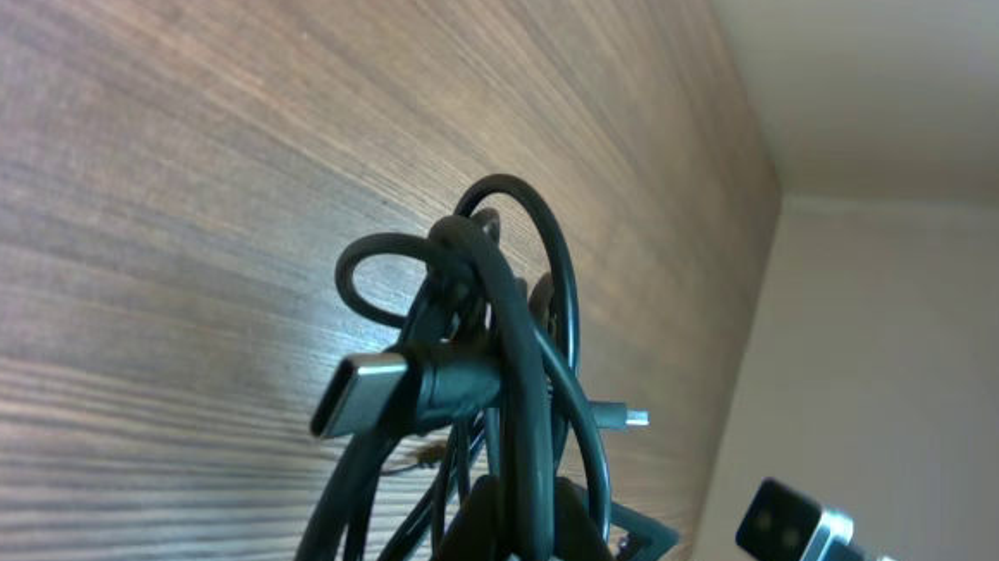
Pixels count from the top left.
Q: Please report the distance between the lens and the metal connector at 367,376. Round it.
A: 8 cm
